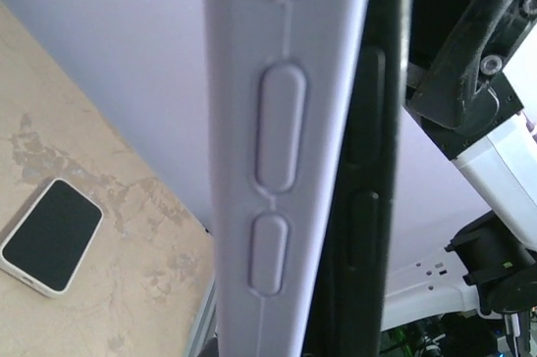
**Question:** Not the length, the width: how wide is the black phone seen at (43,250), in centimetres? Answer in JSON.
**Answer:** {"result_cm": 7.4}

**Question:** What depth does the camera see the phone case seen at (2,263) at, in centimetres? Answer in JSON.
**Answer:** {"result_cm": 35.4}

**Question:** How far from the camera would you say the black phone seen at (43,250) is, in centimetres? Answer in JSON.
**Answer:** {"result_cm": 39.5}

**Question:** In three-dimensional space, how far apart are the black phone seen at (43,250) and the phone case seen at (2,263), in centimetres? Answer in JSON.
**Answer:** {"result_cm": 4.5}

